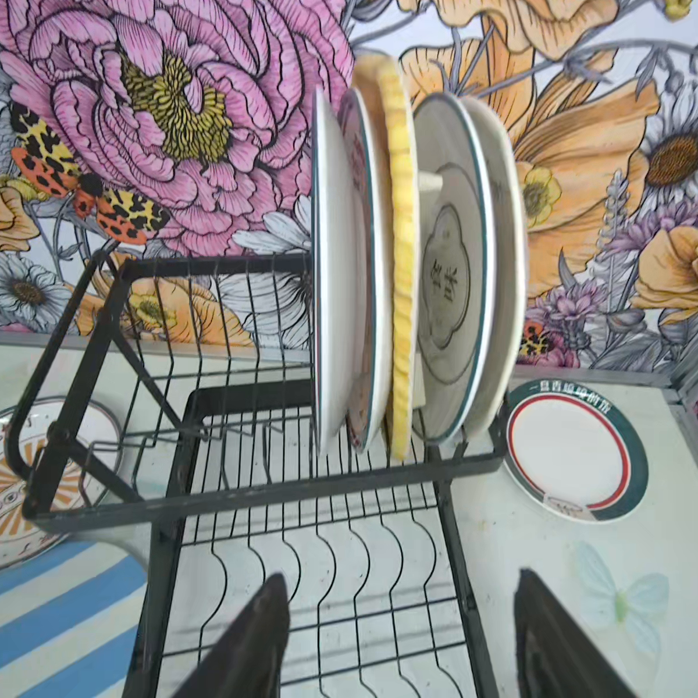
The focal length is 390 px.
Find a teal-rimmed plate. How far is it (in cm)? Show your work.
Pixel: (577, 463)
Edge pixels: (577, 384), (577, 519)
Size in pixels = 519 - 384 = 135 px
Physical size ~ 18.8 cm
Depth = focal length * physical size / size in pixels = 390 * 18.8 / 135 = 54.3 cm
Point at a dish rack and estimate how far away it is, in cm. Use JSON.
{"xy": [348, 519], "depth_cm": 44.3}
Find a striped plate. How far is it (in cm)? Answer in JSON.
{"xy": [38, 636], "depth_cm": 36.5}
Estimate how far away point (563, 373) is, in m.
0.635
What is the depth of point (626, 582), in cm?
43.6
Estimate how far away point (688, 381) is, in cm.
63.4
